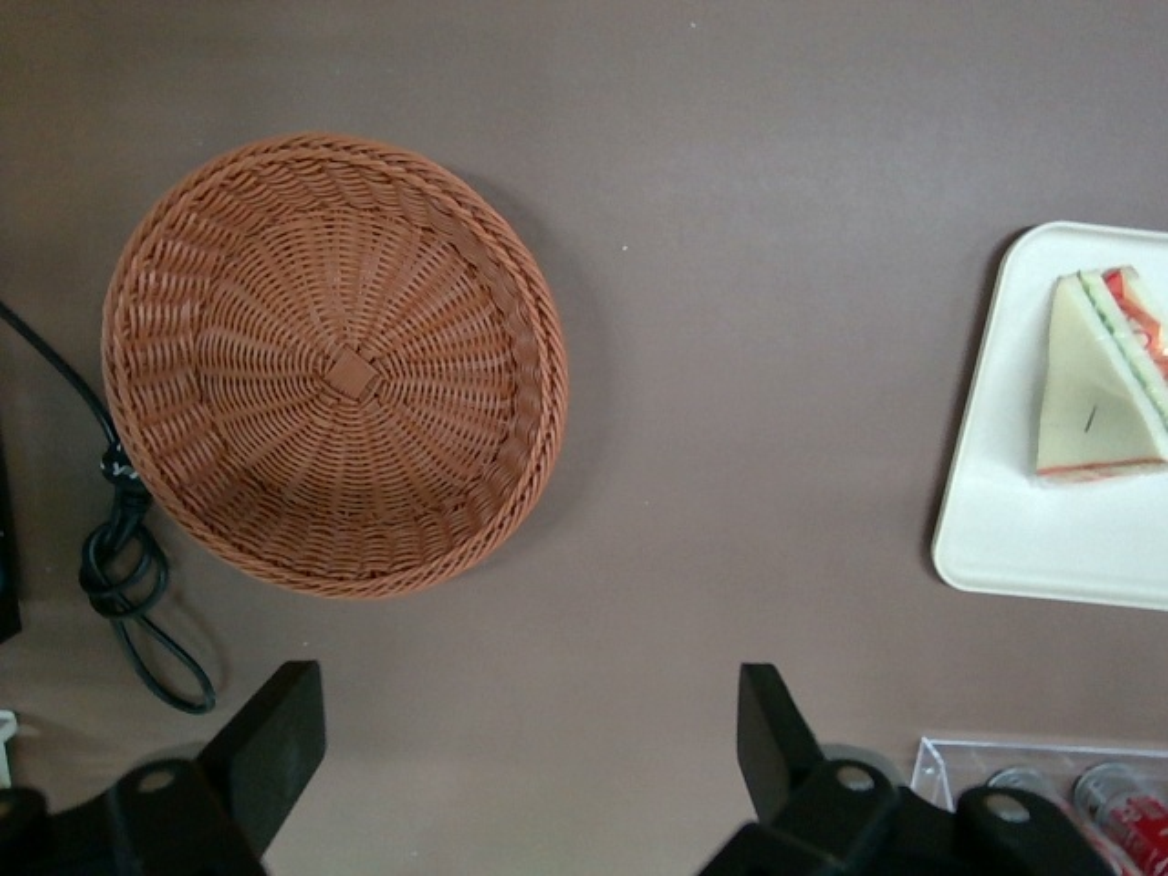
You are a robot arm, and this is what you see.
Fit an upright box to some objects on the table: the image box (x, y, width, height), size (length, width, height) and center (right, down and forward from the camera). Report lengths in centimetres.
1. round brown wicker basket: [104, 135, 464, 462], [28.1, 28.1, 5.8], [-15.5, -4.2, 47.1] cm

